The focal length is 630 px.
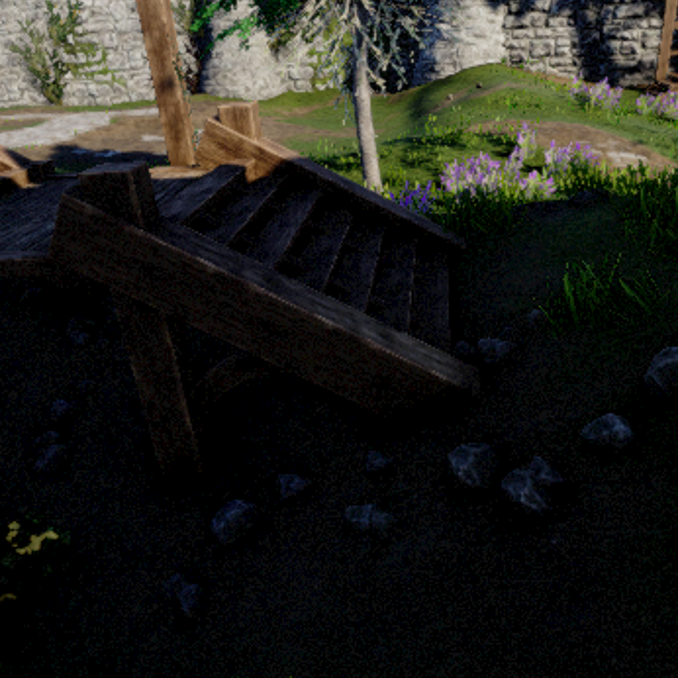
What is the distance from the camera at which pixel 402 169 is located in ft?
43.3

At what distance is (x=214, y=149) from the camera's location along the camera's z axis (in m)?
6.90

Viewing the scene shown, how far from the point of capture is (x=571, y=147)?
12.7 metres

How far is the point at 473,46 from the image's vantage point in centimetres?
2402

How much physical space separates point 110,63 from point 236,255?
29845 mm

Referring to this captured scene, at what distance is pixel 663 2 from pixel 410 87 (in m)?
9.59

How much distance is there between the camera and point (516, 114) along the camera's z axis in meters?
17.1

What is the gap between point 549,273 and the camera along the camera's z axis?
5.63 meters

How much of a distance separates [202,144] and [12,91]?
2993cm

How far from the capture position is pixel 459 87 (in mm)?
22285

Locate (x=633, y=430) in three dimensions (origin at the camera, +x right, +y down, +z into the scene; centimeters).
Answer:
(150, 46, 322)

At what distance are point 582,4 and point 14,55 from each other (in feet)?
83.8

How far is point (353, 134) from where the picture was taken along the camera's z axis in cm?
2205

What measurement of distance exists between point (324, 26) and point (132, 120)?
693 inches

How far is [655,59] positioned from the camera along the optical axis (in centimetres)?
2327

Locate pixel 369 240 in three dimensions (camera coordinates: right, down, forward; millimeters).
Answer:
(319, -1049, 6623)

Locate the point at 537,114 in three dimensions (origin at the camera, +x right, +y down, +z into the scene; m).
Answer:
(5.35, -6.05, 17.02)
